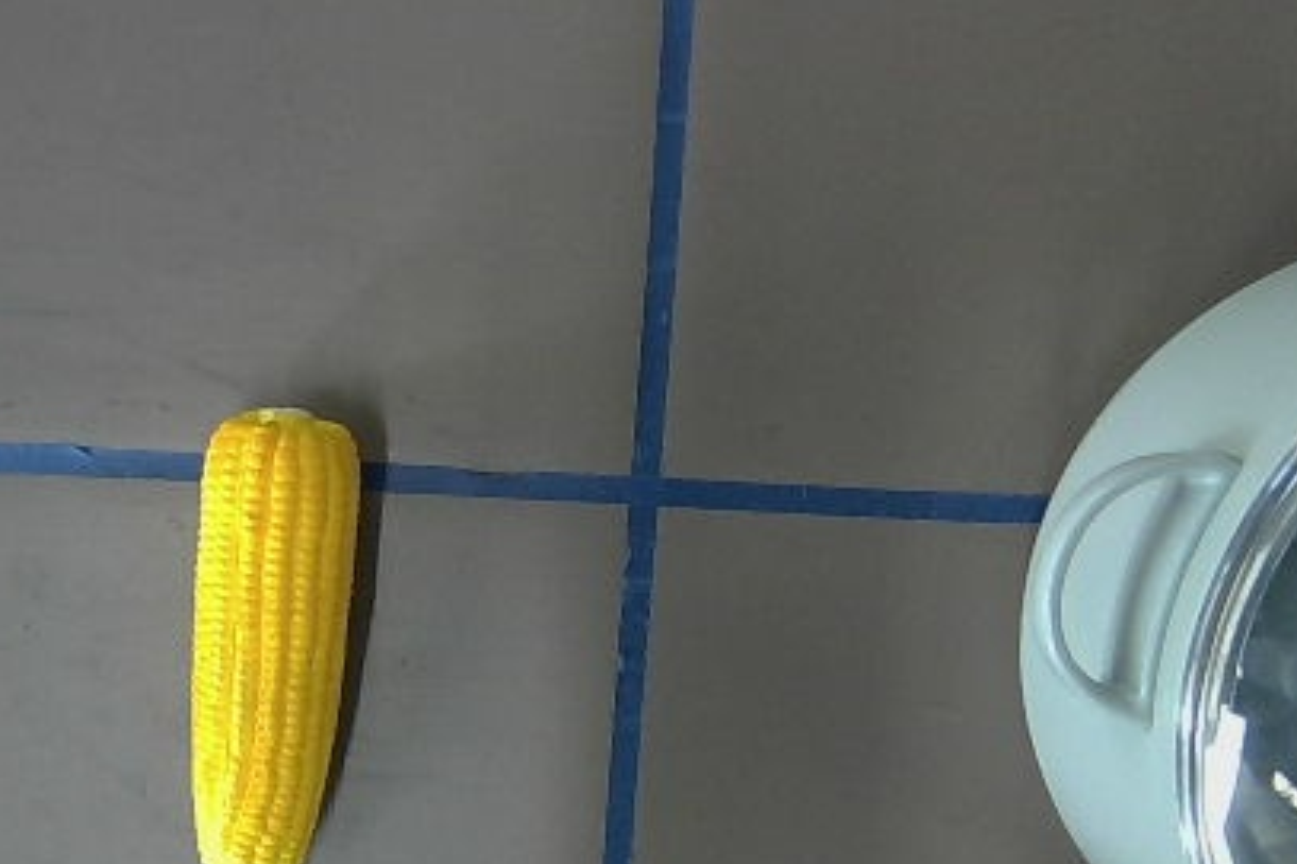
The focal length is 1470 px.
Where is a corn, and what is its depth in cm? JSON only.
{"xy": [275, 546], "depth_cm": 45.6}
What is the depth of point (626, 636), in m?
0.508
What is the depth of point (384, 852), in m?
0.524
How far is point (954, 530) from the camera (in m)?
0.499
